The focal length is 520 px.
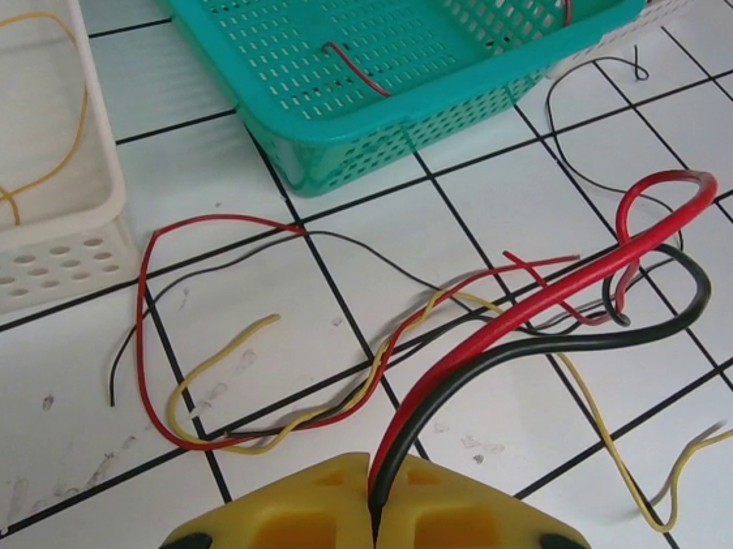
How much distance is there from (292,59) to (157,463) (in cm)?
29.0

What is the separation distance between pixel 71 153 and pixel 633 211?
0.383 metres

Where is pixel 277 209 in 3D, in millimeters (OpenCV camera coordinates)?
(-57, -41, 329)

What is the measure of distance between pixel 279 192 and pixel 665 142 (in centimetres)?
31.0

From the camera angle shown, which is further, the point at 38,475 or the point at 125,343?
the point at 125,343

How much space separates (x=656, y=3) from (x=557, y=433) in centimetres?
32.6

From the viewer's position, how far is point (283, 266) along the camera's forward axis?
31.1 cm

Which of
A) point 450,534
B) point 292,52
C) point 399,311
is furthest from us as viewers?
point 292,52

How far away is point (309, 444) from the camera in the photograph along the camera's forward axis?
10.50 inches

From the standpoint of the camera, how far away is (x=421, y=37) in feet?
1.374

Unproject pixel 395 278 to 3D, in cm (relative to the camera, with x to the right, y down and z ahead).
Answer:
(1.8, 0.3, 32.0)

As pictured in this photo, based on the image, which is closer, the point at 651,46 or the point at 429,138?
the point at 429,138

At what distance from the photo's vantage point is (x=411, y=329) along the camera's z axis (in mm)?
306

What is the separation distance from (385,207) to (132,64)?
20.7 centimetres

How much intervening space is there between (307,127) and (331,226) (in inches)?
4.25

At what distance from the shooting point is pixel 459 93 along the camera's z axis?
0.255 metres

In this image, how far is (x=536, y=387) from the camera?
301 millimetres

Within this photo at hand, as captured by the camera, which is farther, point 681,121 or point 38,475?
point 681,121

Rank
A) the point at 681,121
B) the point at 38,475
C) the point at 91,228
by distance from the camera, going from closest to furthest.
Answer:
the point at 91,228, the point at 38,475, the point at 681,121

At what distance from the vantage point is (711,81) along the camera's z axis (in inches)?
18.07

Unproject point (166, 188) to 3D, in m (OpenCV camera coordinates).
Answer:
(-0.125, -0.054, 0.323)

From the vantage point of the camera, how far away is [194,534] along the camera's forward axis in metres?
0.064

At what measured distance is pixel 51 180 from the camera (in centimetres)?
31.0
